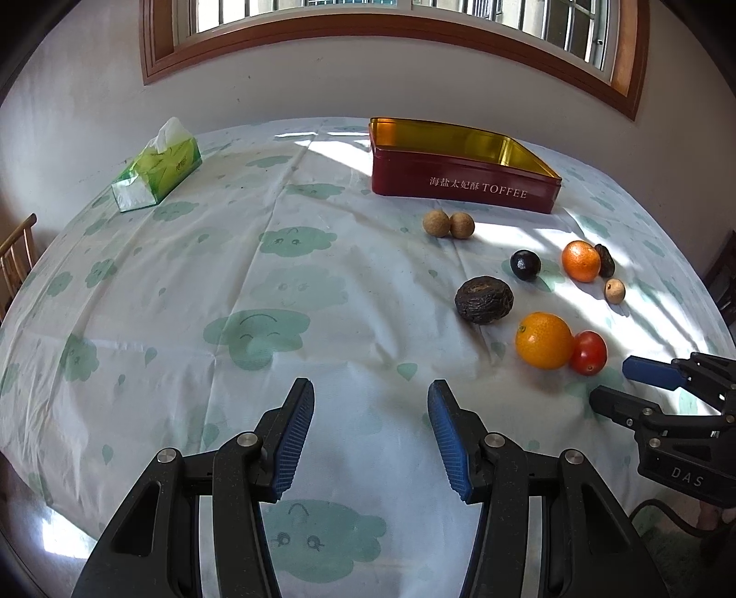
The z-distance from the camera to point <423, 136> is 38cm.
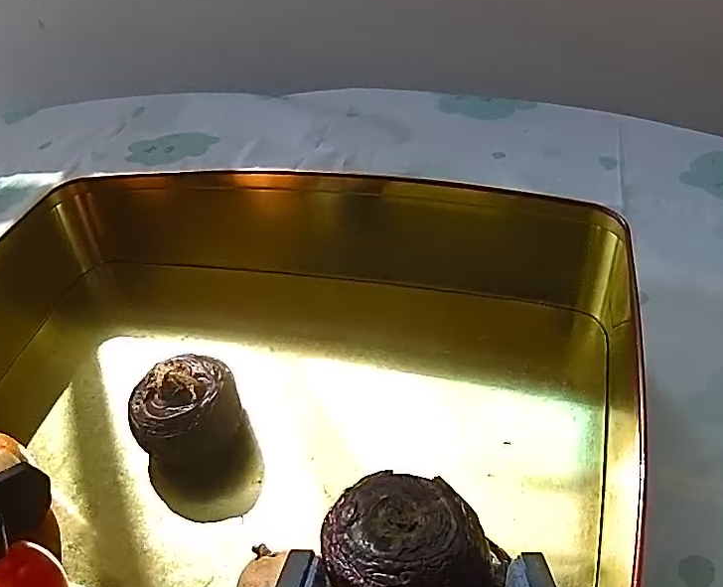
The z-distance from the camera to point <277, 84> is 56cm.
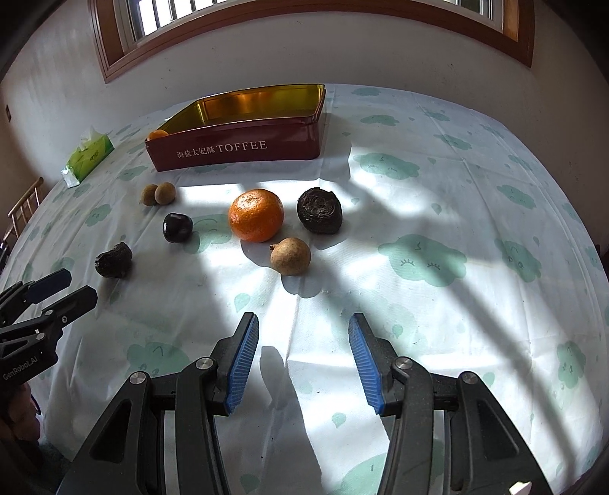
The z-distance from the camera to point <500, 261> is 15cm.
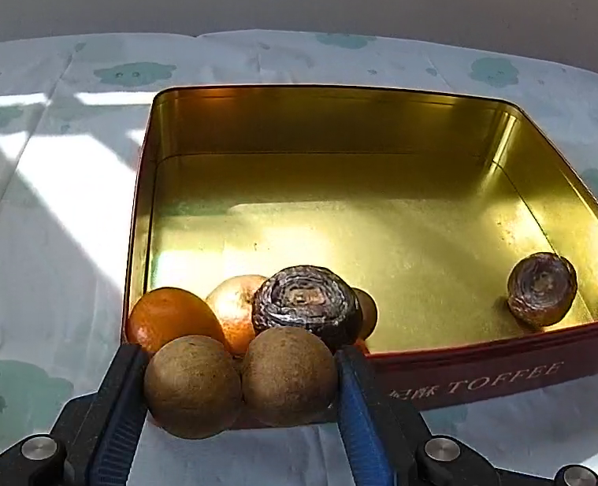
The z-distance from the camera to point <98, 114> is 32cm.
